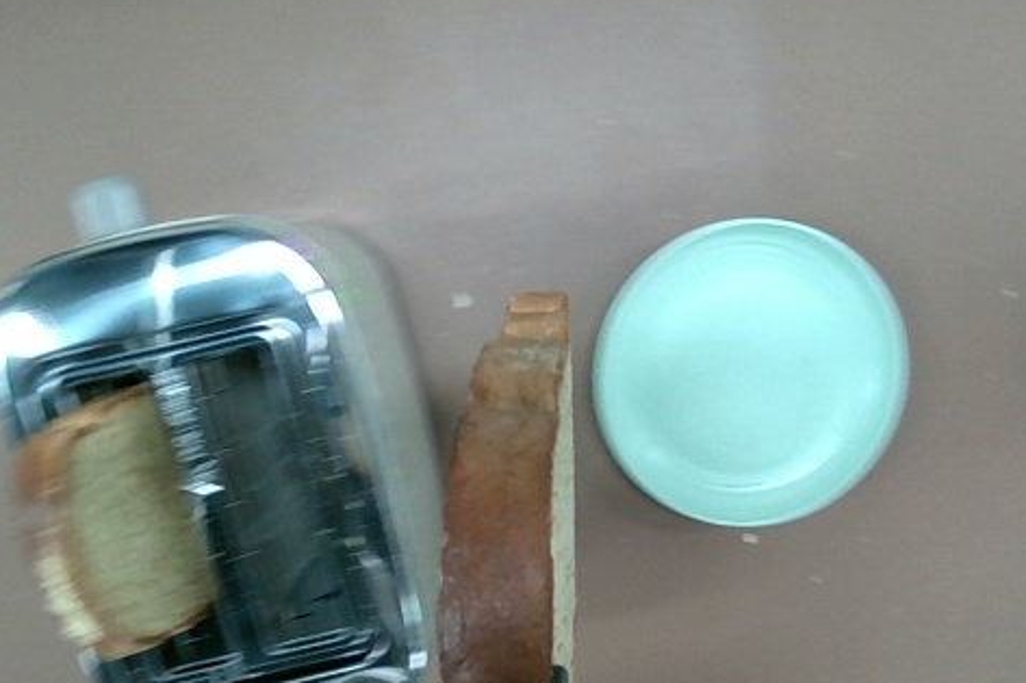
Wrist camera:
[request] Give me the width of the mint-green plate, please. (Unit: mm) Roughly is fine.
[reply] 204
[request] At what distance from the camera does the mint-green plate appear, in mm? Roughly is fine.
[reply] 551
